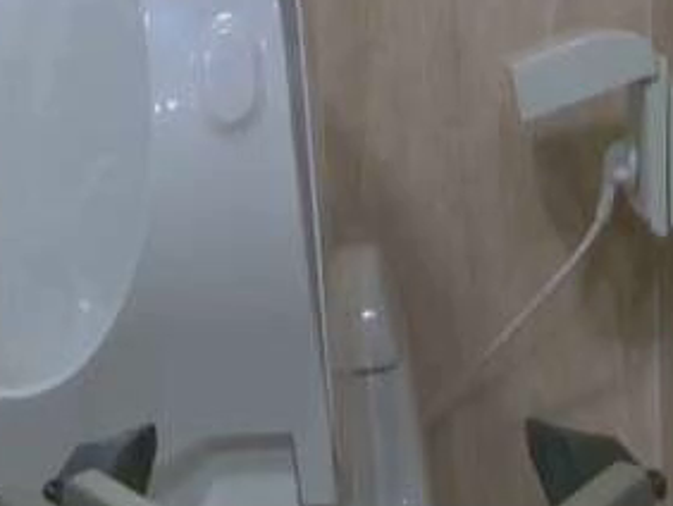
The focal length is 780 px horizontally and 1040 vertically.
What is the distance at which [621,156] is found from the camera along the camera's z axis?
2.224 ft

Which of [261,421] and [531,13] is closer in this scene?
[261,421]

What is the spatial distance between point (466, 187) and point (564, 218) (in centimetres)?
10.2

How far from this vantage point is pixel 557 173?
79.0 cm

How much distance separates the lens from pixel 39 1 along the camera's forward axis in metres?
0.508

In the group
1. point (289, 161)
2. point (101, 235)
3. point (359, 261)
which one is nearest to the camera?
point (289, 161)

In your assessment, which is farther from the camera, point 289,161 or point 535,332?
point 535,332

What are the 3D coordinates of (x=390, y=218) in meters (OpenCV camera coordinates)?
(0.054, -0.029, 0.808)

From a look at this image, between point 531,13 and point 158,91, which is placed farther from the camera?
point 531,13

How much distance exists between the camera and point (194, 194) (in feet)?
1.377

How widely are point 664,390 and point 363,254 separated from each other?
0.328 m

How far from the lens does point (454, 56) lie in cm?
78.3

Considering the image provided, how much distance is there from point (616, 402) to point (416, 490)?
0.936ft

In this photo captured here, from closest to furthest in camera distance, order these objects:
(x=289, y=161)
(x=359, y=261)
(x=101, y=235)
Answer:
(x=289, y=161), (x=101, y=235), (x=359, y=261)

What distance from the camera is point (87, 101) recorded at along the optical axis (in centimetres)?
50.7

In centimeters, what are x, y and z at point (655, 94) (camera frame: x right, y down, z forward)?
(25.9, -9.8, 63.4)

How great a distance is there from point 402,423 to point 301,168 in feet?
0.870

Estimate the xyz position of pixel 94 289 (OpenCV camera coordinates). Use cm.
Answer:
(-16.3, 1.8, 51.5)

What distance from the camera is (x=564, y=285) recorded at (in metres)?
0.803

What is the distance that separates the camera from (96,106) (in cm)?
50.6

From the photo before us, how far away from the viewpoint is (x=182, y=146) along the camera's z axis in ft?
1.376

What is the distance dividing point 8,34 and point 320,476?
0.304m

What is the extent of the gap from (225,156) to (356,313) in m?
0.244
